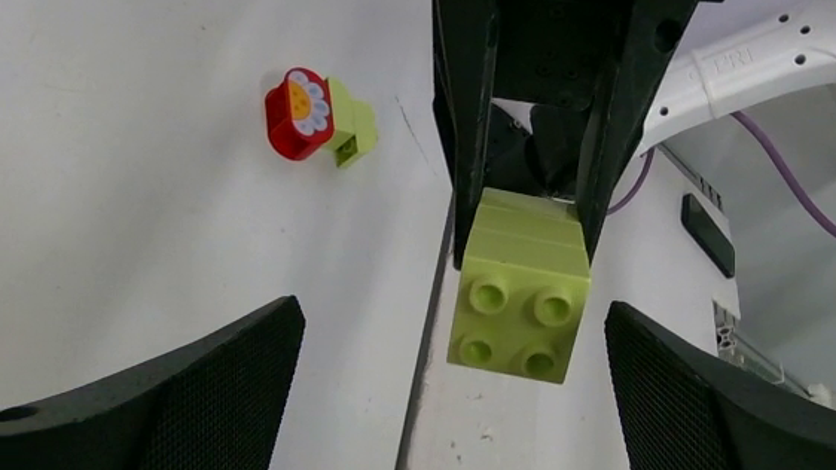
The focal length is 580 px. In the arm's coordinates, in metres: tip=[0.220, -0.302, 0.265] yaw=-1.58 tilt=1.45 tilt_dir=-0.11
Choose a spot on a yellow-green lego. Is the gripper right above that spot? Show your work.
Yellow-green lego: at (527, 278)
Going straight down, the gripper lands at: (450, 310)
Offset right in the picture ≈ 0.006 m
Offset up in the picture ≈ 0.003 m
Picture right, in the arm's axes = (cos(yaw), sin(yaw)) = (cos(-1.58), sin(-1.58)) = (-0.009, -1.000)
Picture up, in the arm's axes = (-sin(yaw), cos(yaw)) = (1.000, -0.009)
Move = offset right × picture right + offset up × picture up = 0.006 × (-0.009, -1.000) + 0.003 × (1.000, -0.009) = (0.003, -0.006) m
Goal = tip + move = (0.220, -0.302) + (0.003, -0.006) = (0.223, -0.308) m
Length of the move = √(0.003² + (-0.006)²) = 0.007 m
Lined up (within 0.02 m)? 0.007 < 0.02, so yes
